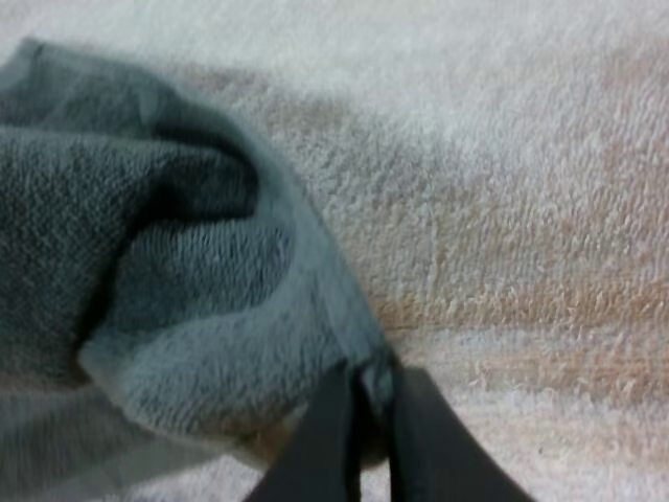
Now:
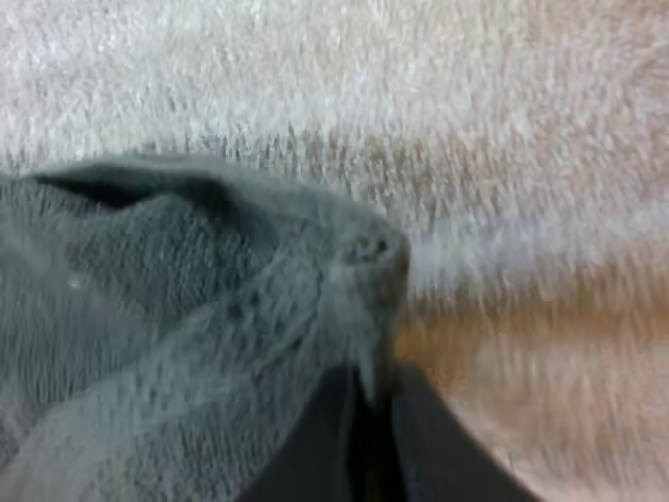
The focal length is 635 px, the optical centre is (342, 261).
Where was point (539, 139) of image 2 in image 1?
[609, 155]
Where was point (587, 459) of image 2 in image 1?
[623, 380]
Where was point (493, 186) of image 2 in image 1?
[573, 185]
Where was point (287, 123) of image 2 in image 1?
[421, 126]
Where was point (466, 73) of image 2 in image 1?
[560, 104]
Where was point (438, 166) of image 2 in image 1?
[533, 167]
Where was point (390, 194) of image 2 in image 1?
[495, 183]
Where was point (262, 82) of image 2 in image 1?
[405, 95]
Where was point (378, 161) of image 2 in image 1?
[489, 159]
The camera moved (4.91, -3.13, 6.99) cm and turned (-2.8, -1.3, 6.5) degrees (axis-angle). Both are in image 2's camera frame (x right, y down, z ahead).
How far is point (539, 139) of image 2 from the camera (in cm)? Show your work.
Match in image 1: (609, 155)
Lens distortion: small
Without the rotation = (609, 155) rotated by (2.8, 1.3, -6.5) degrees = (613, 91)
Parallax in x = 613 − 539 = 74 px
Pixels from centre = 613 − 342 = 271 px
Depth = (focal length × move right − pixels from centre × move ahead) ÷ parallax = (635 × 4.91 − 271 × 6.99) ÷ 74 = (3117.85 − 1894.29) ÷ 74 = 1223.56 ÷ 74 = 16.5 cm
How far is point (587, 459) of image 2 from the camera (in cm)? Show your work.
Match in image 1: (623, 380)
Lens distortion: small
Without the rotation = (623, 380) rotated by (2.8, 1.3, -6.5) degrees = (648, 316)
Parallax in y = 316 − 459 = -143 px
Pixels from centre = 316 − 261 = 55 px
Depth = (focal length × move down − pixels from centre × move ahead) ÷ parallax = (635 × (-3.13) − 55 × 6.99) ÷ (-143) = (-1987.55 − 384.45) ÷ (-143) = -2372 ÷ (-143) = 16.6 cm
